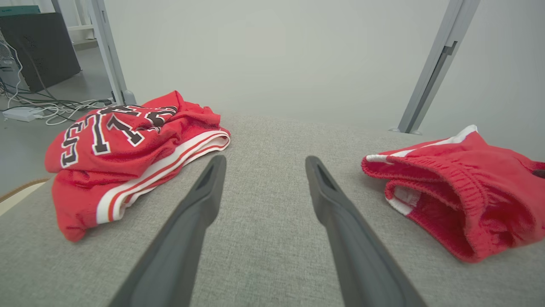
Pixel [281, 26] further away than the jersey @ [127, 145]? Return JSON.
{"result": true}
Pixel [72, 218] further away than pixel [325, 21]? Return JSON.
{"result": false}
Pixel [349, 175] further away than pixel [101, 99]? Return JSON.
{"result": false}
